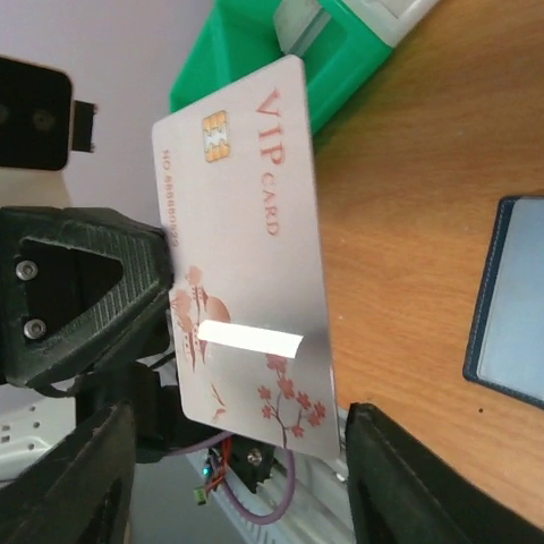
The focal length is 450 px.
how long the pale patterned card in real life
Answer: 8.4 cm.
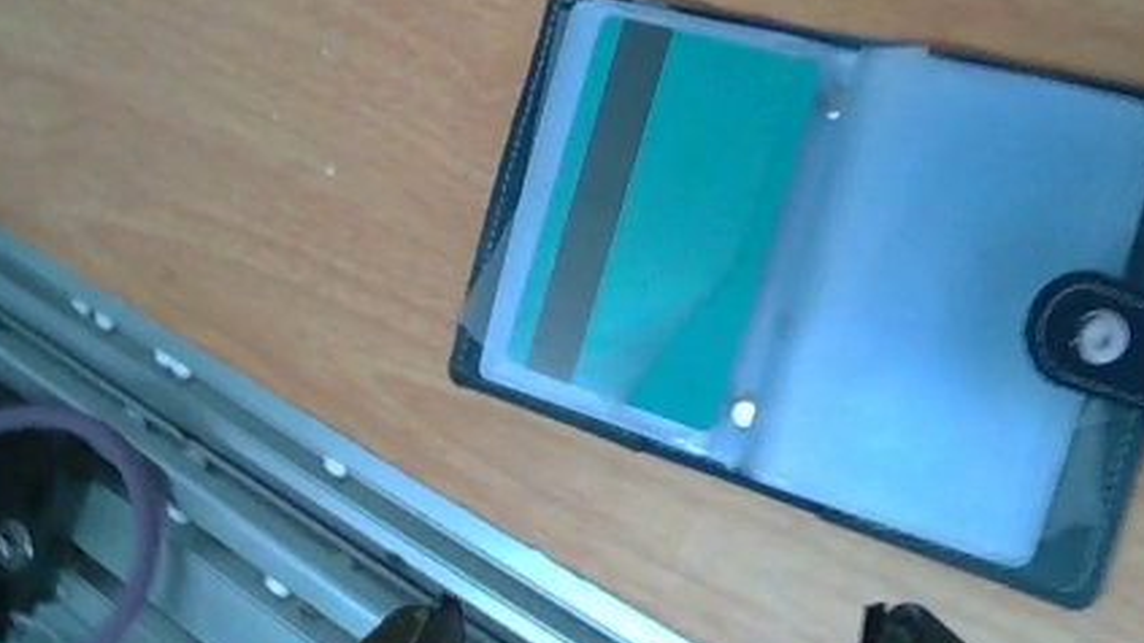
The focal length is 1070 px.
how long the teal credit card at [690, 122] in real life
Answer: 8.6 cm.
